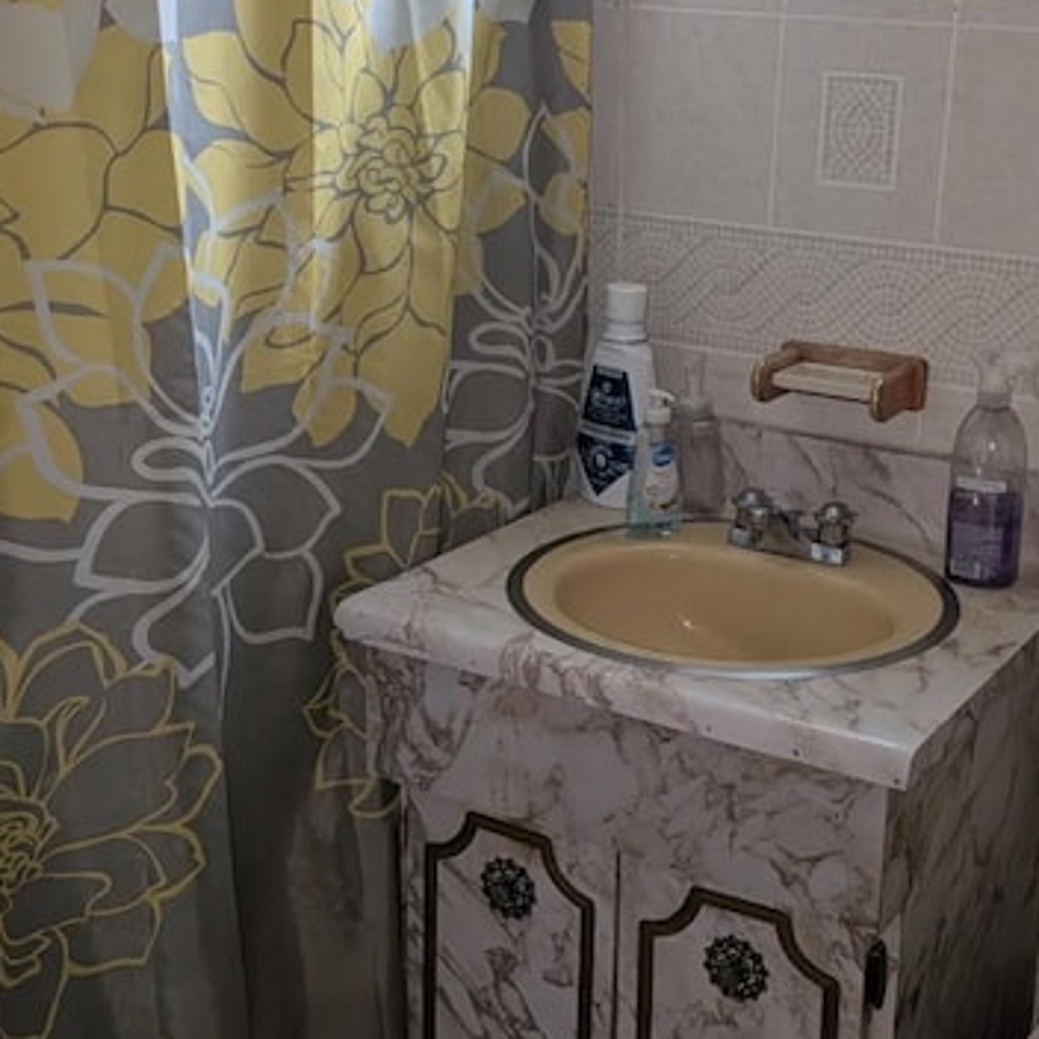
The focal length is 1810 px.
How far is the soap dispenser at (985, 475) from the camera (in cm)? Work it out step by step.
Edges: (996, 360), (981, 590)
Actual size ~ 24.2 cm
Size in the image = sqrt((996 - 981)**2 + (590 - 360)**2) = 230 px
Distance from the camera = focal length * actual size / size in the image = 1810 * 24.2 / 230 = 190.4 cm
